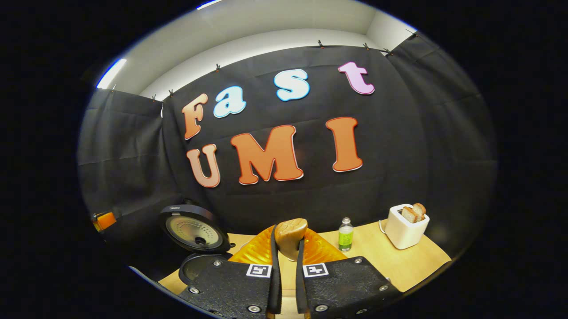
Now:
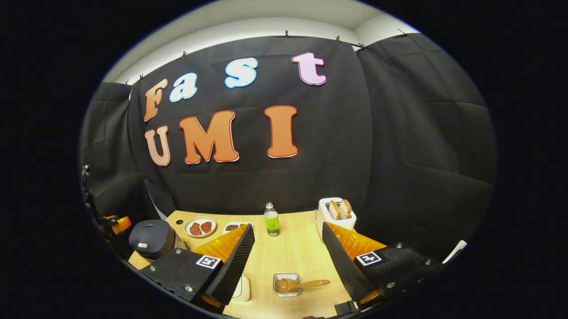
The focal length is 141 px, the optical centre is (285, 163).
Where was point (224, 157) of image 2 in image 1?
[287, 176]
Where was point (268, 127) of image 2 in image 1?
[331, 141]
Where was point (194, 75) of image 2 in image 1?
[239, 89]
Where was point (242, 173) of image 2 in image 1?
[306, 190]
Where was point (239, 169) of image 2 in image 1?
[302, 187]
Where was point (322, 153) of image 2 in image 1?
[385, 163]
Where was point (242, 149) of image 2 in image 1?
[305, 166]
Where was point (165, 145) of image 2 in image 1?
[214, 165]
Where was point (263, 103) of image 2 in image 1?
[323, 115]
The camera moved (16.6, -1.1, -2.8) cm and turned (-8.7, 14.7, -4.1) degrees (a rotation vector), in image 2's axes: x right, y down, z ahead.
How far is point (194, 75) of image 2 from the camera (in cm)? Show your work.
Match in image 1: (239, 89)
Lens distortion: too large to triangulate
Depth ≈ 60.3 cm
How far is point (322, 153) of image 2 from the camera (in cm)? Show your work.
Match in image 1: (385, 163)
Lens distortion: too large to triangulate
Depth ≈ 79.8 cm
